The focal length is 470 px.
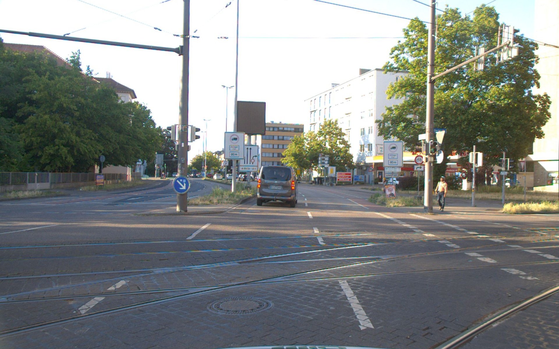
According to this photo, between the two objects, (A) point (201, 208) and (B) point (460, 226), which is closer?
(B) point (460, 226)

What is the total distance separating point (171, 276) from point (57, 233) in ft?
20.1

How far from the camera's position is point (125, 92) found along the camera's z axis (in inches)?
2696

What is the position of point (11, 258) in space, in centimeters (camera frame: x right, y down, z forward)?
(-483, 147, 833)

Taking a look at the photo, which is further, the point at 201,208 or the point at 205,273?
the point at 201,208

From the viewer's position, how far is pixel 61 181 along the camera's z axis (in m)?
41.3

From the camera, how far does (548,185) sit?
54.7 metres

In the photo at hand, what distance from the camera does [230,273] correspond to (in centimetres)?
750

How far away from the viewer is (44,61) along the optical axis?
154ft

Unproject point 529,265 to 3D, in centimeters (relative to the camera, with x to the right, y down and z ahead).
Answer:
(456, 166, 874)

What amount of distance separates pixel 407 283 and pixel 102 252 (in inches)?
234

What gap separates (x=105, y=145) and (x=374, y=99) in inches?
1851

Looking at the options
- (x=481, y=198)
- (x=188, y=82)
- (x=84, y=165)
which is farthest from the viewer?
(x=84, y=165)

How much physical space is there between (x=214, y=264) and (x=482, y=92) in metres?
33.7

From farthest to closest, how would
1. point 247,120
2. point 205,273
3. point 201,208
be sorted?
point 247,120 > point 201,208 > point 205,273

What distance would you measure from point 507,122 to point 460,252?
28610 millimetres

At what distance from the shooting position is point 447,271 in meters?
8.07

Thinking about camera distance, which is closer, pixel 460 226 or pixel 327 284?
pixel 327 284

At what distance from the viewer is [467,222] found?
17667 mm

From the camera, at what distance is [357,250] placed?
10182 millimetres

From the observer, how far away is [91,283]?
672cm

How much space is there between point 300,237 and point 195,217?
18.4 ft

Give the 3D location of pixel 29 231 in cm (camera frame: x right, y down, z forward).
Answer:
(-649, 147, 1198)
